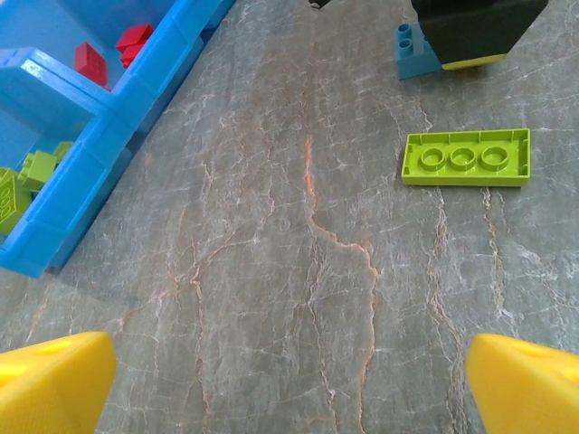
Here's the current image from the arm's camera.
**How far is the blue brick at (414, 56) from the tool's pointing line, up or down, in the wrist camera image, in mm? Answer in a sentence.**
On the wrist cam picture, the blue brick at (414, 56) is away from where the fingers aim, vertically, by 66 mm up.

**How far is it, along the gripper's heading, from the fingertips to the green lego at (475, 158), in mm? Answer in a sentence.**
Only counting the approach direction, the green lego at (475, 158) is forward of the fingertip plane by 125 mm.

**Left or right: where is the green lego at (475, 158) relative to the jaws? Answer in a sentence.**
For alignment with the green lego at (475, 158), the direction of travel is right.

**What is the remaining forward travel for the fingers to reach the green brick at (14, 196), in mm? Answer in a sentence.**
The remaining forward travel before the fingers are even with the green brick at (14, 196) is 262 mm.

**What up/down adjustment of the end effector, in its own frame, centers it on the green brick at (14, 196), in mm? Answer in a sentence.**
The gripper's vertical error to the green brick at (14, 196), expressed in its own frame, is 66 mm down.

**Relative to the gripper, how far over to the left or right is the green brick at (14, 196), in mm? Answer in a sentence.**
I need to move sideways to line up with the green brick at (14, 196), and the move is 283 mm to the left.

